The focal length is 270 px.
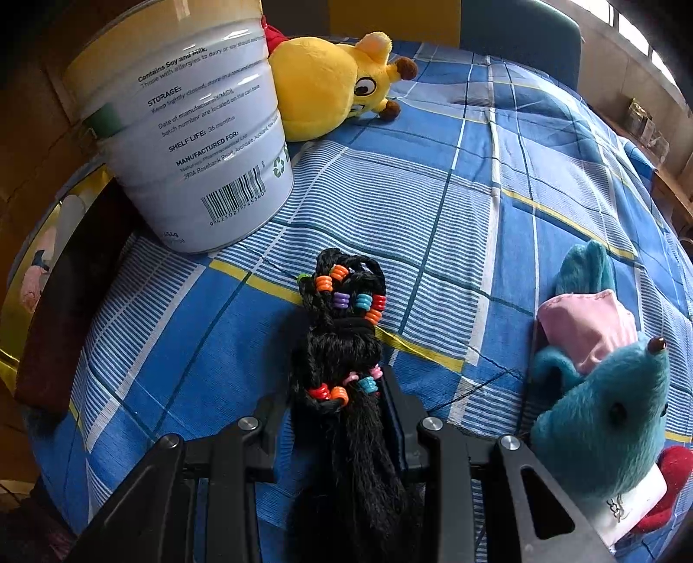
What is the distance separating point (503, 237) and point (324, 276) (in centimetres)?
13.3

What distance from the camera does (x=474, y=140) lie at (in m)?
0.218

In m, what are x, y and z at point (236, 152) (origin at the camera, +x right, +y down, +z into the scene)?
(-0.057, -0.082, 0.121)

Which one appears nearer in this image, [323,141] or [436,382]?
[436,382]

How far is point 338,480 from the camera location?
0.080 m

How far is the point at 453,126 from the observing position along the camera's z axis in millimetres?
236

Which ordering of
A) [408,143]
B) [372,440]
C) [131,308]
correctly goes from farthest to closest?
1. [408,143]
2. [131,308]
3. [372,440]

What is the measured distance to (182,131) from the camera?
92 millimetres

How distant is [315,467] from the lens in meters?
0.102

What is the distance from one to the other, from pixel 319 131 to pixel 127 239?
198mm

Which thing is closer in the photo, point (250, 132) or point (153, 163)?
point (153, 163)

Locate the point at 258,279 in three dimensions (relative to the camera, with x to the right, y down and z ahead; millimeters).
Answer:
(-48, -14, 152)

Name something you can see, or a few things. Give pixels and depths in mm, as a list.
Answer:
- black braided hairpiece (342,346): 101 mm

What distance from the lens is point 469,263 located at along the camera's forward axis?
150mm

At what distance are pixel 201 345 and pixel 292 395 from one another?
0.229 ft

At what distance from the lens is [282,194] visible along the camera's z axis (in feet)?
0.573

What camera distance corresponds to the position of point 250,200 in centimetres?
15.3

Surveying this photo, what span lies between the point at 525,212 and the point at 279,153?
19.2 centimetres
